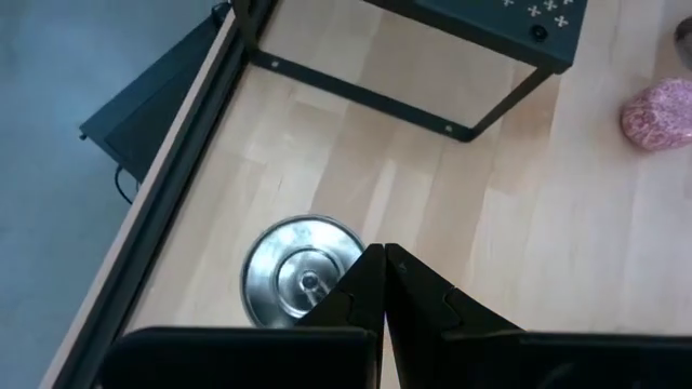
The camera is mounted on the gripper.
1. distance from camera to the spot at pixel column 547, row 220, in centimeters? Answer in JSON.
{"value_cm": 31.1}
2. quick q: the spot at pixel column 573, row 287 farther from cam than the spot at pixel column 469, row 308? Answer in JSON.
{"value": true}
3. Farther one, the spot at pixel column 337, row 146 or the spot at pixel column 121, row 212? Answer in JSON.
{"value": "spot at pixel column 121, row 212"}
